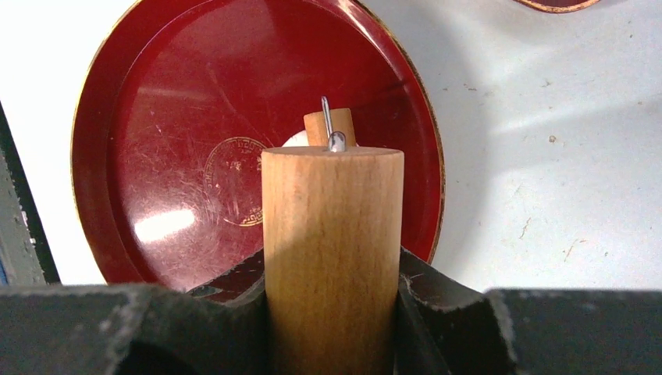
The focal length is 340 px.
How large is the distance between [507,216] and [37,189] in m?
0.43

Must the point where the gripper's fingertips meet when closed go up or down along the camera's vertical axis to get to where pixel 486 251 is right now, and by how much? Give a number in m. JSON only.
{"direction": "down", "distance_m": 0.024}

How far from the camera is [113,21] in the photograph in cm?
28.4

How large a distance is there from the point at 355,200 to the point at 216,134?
0.22 meters

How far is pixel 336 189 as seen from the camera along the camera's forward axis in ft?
0.24

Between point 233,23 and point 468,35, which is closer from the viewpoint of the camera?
point 468,35

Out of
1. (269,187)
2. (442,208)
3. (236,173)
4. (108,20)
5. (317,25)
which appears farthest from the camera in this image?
(108,20)

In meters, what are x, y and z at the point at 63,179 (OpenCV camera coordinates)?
(-0.263, -0.010, 0.323)

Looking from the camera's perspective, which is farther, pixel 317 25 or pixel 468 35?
pixel 317 25

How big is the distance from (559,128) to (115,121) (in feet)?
1.11

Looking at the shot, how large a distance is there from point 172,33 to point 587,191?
313 mm

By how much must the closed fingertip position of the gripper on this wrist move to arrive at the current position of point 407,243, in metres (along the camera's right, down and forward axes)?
(0.051, 0.020, 0.081)

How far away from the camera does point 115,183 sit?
0.983ft

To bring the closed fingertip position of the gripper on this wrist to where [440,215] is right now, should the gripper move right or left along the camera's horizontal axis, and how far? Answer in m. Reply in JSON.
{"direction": "right", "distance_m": 0.066}

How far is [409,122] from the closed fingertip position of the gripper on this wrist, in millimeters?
107

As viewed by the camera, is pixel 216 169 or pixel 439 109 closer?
pixel 439 109

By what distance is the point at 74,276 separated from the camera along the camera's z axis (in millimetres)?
335

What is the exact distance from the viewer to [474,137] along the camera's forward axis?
213 mm

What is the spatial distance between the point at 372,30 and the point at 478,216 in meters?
0.14

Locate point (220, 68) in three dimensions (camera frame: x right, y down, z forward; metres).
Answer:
(-0.087, -0.093, 0.257)

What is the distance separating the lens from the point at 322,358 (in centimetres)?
7.8

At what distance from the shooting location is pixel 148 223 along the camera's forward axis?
29.6 centimetres

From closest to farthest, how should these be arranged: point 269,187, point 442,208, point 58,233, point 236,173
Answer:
point 269,187
point 442,208
point 236,173
point 58,233

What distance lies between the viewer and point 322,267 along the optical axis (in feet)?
0.25

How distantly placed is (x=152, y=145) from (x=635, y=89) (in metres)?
0.34

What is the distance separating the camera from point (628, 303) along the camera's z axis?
0.110 ft

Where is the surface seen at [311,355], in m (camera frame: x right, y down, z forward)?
(-0.005, 0.039, 0.079)
